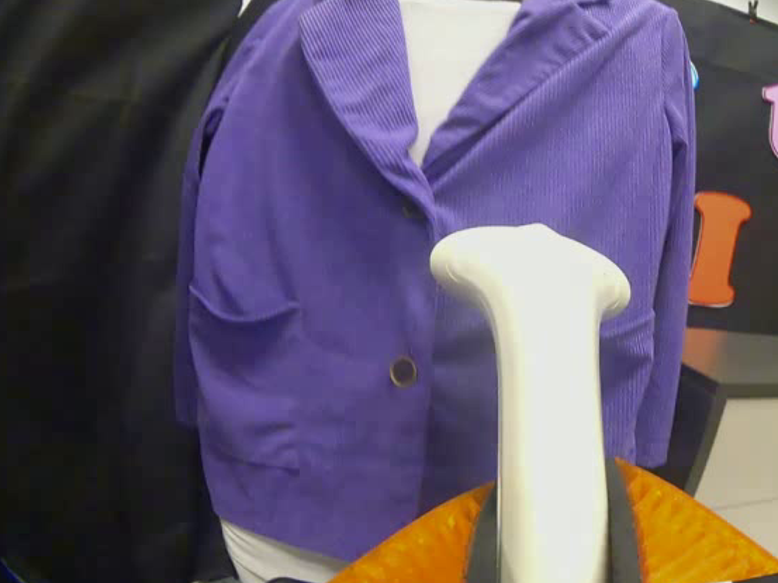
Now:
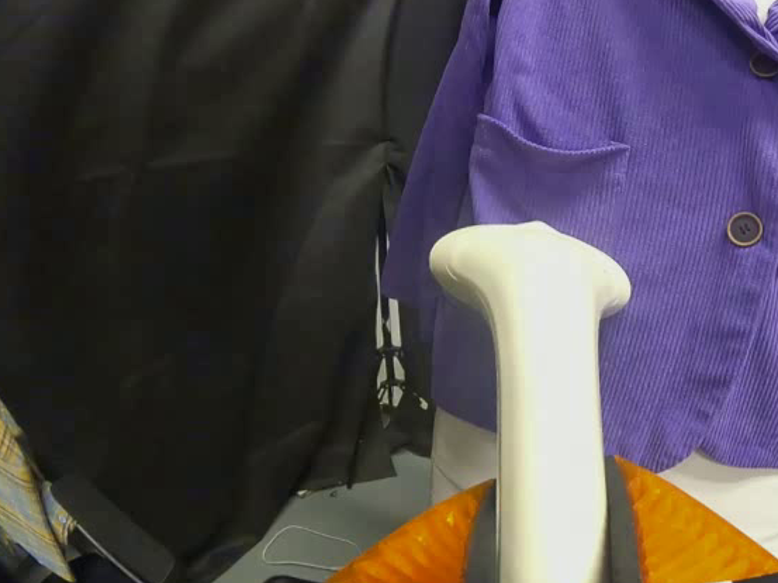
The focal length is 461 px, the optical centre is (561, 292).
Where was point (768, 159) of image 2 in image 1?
[413, 306]
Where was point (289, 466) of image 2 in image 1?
[174, 564]
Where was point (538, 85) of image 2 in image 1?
[230, 252]
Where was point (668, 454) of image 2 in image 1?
hidden
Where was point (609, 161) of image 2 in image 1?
[285, 321]
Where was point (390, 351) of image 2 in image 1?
hidden
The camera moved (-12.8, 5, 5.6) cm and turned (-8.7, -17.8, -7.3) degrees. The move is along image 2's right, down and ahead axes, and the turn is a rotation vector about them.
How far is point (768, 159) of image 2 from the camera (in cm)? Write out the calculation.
Same point in image 1: (413, 306)
Lens distortion: too large to triangulate
Estimated depth ≈ 25.9 cm
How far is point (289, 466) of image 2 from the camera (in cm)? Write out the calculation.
Same point in image 1: (174, 564)
Lens distortion: too large to triangulate
Estimated depth ≈ 95.9 cm
